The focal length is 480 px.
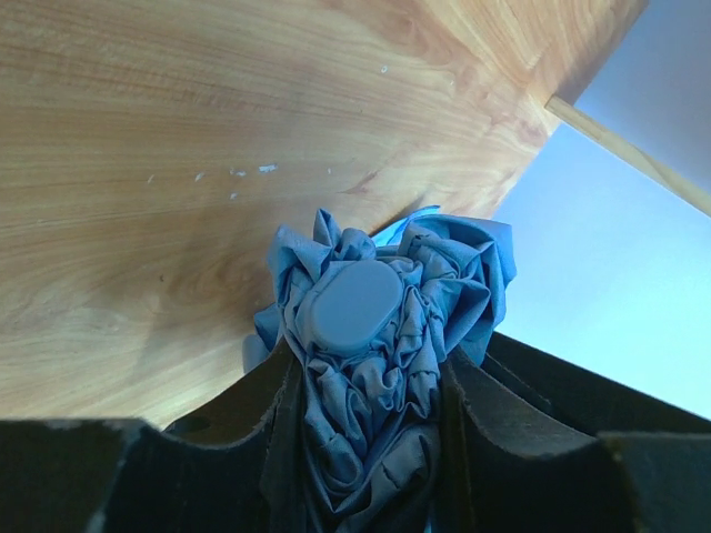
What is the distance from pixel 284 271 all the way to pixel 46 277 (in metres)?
0.052

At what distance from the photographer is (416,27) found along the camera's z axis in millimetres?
159

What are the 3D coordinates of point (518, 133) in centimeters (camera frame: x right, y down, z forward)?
(14.8, -12.0, 42.9)

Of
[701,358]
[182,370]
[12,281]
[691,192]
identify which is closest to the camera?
[12,281]

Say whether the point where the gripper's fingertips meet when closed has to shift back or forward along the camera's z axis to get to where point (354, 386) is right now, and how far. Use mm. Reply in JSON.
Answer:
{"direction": "back", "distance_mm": 43}

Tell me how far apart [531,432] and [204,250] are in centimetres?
11.0

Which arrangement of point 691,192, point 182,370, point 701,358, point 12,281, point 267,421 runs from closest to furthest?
point 267,421 → point 12,281 → point 182,370 → point 691,192 → point 701,358

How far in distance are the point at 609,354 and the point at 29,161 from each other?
2.514ft

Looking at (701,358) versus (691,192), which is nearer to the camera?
(691,192)

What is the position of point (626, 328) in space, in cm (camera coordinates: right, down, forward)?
(39.4, 9.0, 67.6)

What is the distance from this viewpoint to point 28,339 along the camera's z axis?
0.112m

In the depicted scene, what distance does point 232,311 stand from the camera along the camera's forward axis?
191mm

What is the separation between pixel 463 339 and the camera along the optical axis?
125 mm

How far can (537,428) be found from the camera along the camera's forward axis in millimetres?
69

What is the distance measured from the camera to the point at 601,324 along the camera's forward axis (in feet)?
2.269

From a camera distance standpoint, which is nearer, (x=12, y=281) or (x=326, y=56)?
(x=12, y=281)

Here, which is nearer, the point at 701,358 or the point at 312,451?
the point at 312,451

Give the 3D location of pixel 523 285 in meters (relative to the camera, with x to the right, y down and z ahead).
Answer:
(0.263, 0.030, 0.735)

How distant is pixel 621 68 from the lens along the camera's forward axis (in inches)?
23.80

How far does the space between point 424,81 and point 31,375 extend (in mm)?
165

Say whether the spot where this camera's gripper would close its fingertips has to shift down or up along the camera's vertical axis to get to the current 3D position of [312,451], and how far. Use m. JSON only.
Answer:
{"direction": "down", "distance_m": 0.020}

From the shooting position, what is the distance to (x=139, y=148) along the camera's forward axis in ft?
0.332

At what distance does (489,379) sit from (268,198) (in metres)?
0.093

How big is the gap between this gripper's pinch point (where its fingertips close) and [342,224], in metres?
0.087

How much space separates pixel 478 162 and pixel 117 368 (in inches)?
11.98

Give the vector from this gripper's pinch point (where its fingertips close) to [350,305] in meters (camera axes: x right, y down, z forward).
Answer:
(-0.007, -0.010, -0.037)

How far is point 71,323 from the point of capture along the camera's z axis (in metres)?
0.120
